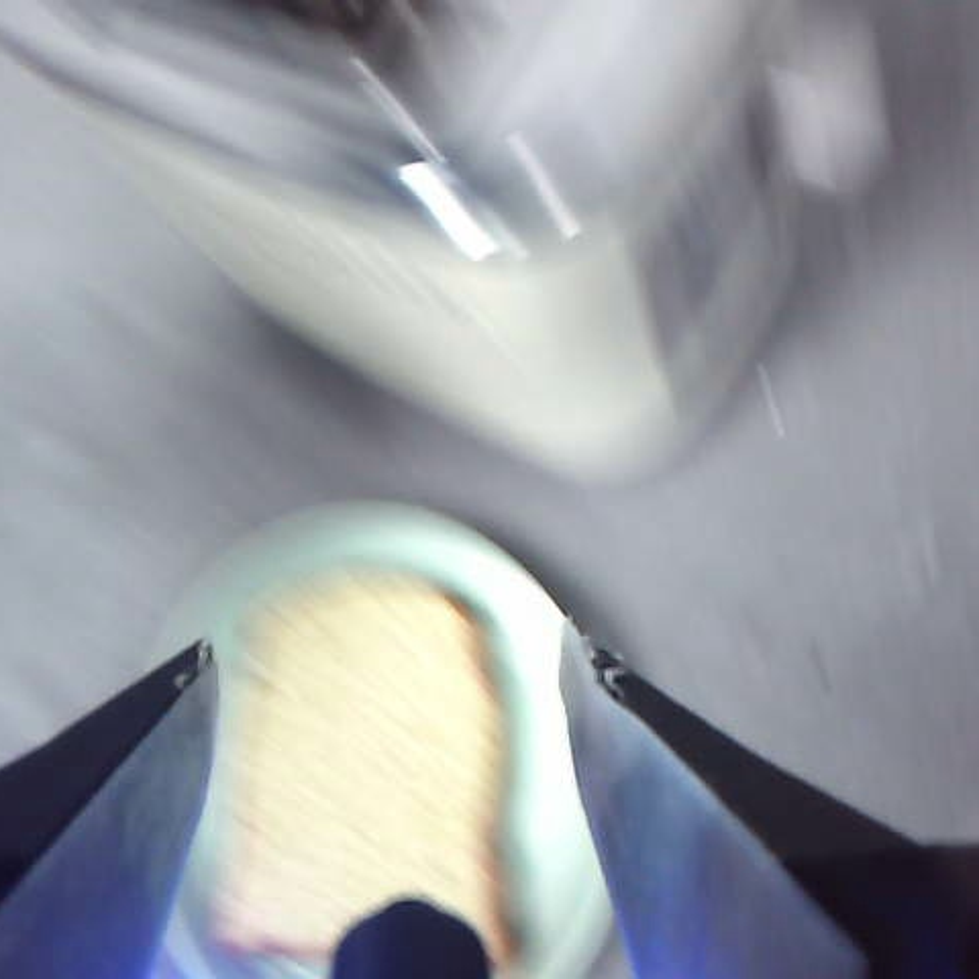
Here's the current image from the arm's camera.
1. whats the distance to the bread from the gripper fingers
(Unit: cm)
roughly 4.5cm
